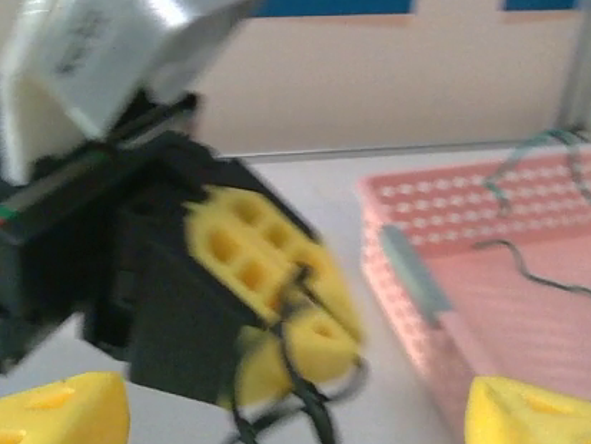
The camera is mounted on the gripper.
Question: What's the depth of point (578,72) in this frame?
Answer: Roughly 69.6 cm.

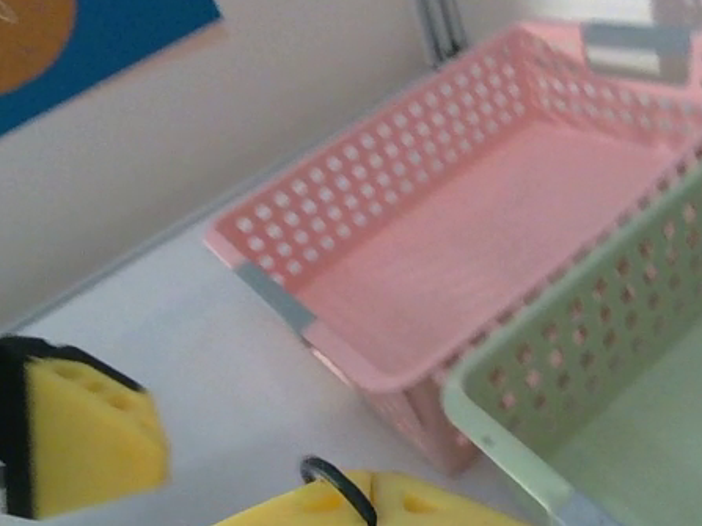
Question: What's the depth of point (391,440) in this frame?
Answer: Roughly 31.4 cm.

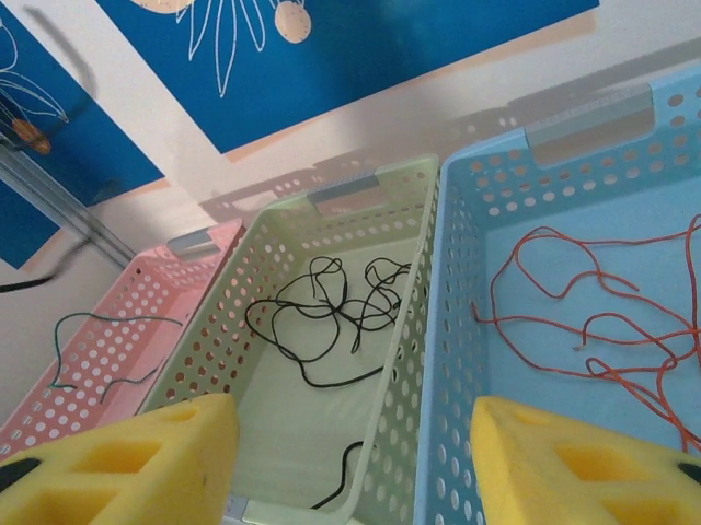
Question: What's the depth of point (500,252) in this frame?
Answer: Roughly 35.5 cm.

